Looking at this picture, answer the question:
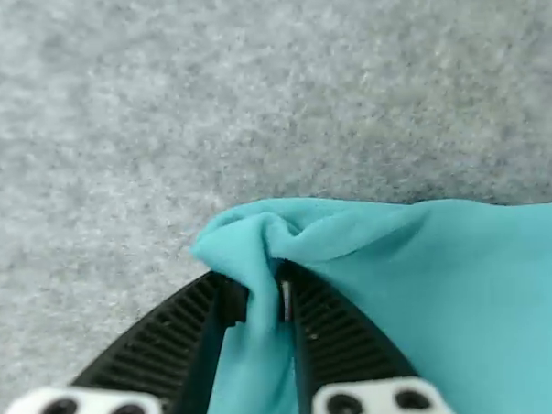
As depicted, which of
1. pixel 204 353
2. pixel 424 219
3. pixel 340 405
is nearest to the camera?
pixel 340 405

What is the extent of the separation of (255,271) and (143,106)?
53 millimetres

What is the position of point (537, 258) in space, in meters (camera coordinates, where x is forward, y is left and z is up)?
(0.123, -0.075, -0.015)

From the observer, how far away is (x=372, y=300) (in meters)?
0.131

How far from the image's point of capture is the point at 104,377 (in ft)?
0.276

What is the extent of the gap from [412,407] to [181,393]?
4.3cm

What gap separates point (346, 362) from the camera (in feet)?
0.295

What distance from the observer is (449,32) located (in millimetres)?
91

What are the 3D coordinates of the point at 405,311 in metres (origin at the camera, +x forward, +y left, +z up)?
(0.133, -0.040, -0.033)

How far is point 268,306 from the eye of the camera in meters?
0.120

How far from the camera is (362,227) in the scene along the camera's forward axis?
4.64 inches

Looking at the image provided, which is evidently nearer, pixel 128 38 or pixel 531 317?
pixel 128 38

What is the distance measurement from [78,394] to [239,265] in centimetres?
5.1

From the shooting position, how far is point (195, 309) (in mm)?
104

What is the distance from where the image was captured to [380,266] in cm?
12.7

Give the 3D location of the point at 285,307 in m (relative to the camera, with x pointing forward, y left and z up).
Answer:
(0.122, -0.003, -0.029)

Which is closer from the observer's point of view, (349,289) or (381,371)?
(381,371)

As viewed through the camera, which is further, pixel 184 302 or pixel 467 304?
pixel 467 304

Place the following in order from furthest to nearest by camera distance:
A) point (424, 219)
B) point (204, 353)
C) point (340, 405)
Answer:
point (424, 219) → point (204, 353) → point (340, 405)

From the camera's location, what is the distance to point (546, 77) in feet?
0.311

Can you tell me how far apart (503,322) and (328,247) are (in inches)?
2.41

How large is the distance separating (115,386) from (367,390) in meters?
0.049
